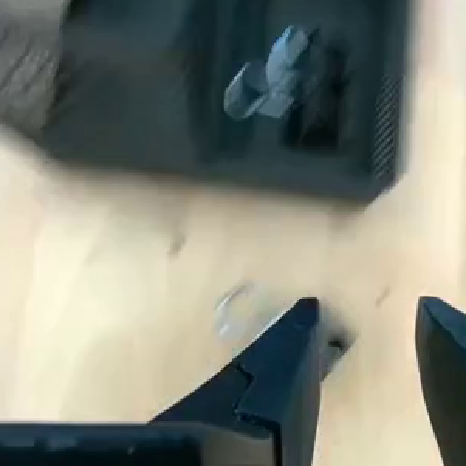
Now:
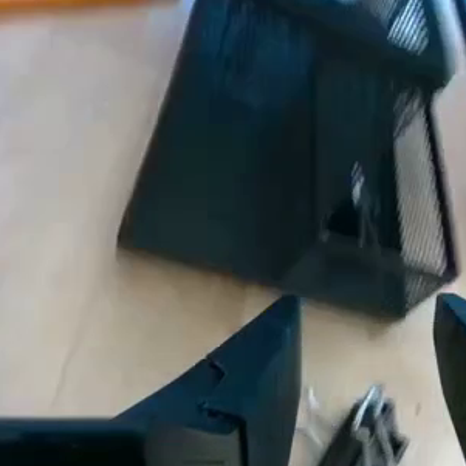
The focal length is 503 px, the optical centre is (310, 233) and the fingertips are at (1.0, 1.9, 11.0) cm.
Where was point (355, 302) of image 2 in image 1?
[312, 192]
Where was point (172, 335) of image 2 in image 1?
[119, 252]
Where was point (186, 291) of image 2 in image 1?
[127, 201]
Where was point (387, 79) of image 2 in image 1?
out of view
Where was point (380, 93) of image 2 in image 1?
out of view
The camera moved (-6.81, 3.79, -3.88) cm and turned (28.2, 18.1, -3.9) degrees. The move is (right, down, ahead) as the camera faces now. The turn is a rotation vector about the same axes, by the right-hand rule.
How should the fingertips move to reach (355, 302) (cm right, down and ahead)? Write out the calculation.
In image 1: (312, 192)
Lens distortion: small
Corrected for the turn = (312, 192) rotated by (-28.2, -18.1, 3.9) degrees = (131, 453)
Shift in x = 131 - 355 = -224 px
Pixels from centre = 131 - 310 = -179 px
Depth = (focal length × move right - pixels from centre × move ahead) / shift = (503 × (-6.81) - (-179) × (-3.88)) / (-224) = (-3425.43 - 694.52) / (-224) = -4119.95 / (-224) = 18.4 cm
Right of the camera = (x - centre x) × depth / focal length = (355 - 310) × 18.4 / 503 = 1.6 cm
Down from the camera = (y - centre y) × depth / focal length = (302 - 233) × 18.4 / 503 = 2.5 cm
From the fingertips = (right, down, depth) - fingertips = (1.6, 2.5, 18.4) - (1.0, 1.9, 11.0) = (0.6, 0.6, 7.4) cm
Between the fingers? no
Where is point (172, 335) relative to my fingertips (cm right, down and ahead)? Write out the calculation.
In image 1: (119, 252)
Lens distortion: small
Corrected for the turn = (119, 252) rotated by (-28.2, -18.1, 3.9) degrees = (-168, 541)
Shift in x = -168 - 172 = -340 px
Pixels from centre = -168 - 310 = -478 px
Depth = (focal length × move right - pixels from centre × move ahead) / shift = (503 × (-6.81) - (-478) × (-3.88)) / (-340) = (-3425.43 - 1854.64) / (-340) = -5280.07 / (-340) = 15.5 cm
Right of the camera = (x - centre x) × depth / focal length = (172 - 310) × 15.5 / 503 = -4.3 cm
Down from the camera = (y - centre y) × depth / focal length = (335 - 233) × 15.5 / 503 = 3.1 cm
From the fingertips = (right, down, depth) - fingertips = (-4.3, 3.1, 15.5) - (1.0, 1.9, 11.0) = (-5.3, 1.2, 4.5) cm
Between the fingers? no
